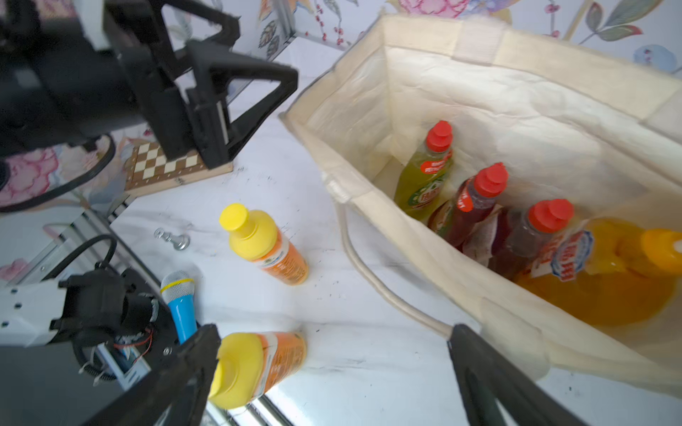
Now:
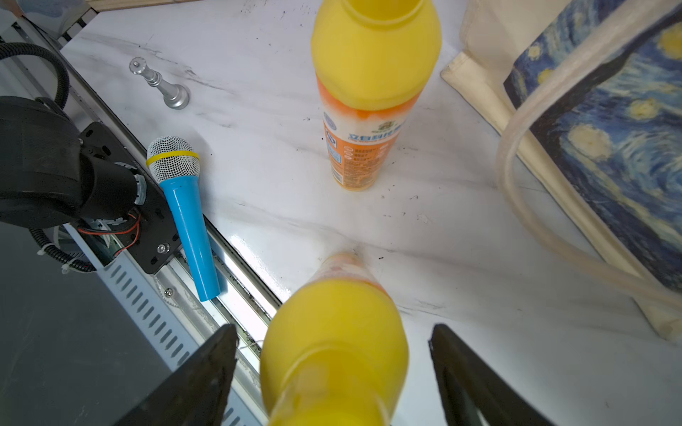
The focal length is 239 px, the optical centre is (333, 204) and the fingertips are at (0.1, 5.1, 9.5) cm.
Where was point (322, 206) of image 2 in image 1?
[276, 299]
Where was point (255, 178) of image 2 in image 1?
[231, 288]
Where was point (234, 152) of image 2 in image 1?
[217, 272]
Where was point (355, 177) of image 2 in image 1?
[286, 278]
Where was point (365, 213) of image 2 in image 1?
[305, 299]
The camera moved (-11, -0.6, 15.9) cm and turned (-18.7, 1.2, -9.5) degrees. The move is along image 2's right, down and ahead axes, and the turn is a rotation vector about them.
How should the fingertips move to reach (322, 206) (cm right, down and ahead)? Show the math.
In image 1: (276, 299)
Lens distortion: small
With the camera's turn undone = (276, 299) rotated by (18.7, -1.2, 9.5) degrees = (267, 207)
Disparity in x = 267 − 322 = -55 px
Pixels from centre = 267 − 333 = -66 px
Depth = (focal length × move right − pixels from centre × move ahead) ÷ disparity = (239 × (-11) − (-66) × 15.9) ÷ (-55) = (-2629 − (-1049.4)) ÷ (-55) = -1579.6 ÷ (-55) = 28.7 cm
Right of the camera = (x − centre x) × depth ÷ focal length = (322 − 333) × 28.7 ÷ 239 = -1.3 cm
Down from the camera = (y − centre y) × depth ÷ focal length = (206 − 204) × 28.7 ÷ 239 = 0.2 cm
From the fingertips = (right, down, depth) − fingertips = (-1.3, 0.2, 28.7) − (0.1, 5.1, 9.5) = (-1.4, -4.9, 19.2) cm
Between the fingers? no
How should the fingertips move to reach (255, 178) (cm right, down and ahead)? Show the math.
In image 1: (231, 288)
Lens distortion: small
With the camera's turn undone = (231, 288) rotated by (18.7, -1.2, 9.5) degrees = (224, 190)
Disparity in x = 224 − 255 = -31 px
Pixels from centre = 224 − 333 = -109 px
Depth = (focal length × move right − pixels from centre × move ahead) ÷ disparity = (239 × (-11) − (-109) × 15.9) ÷ (-31) = (-2629 − (-1733.1)) ÷ (-31) = -895.9 ÷ (-31) = 28.9 cm
Right of the camera ≈ -9.4 cm
Down from the camera ≈ -2.9 cm
From the fingertips = (right, down, depth) − fingertips = (-9.4, -2.9, 28.9) − (0.1, 5.1, 9.5) = (-9.5, -8.0, 19.4) cm
Between the fingers? no
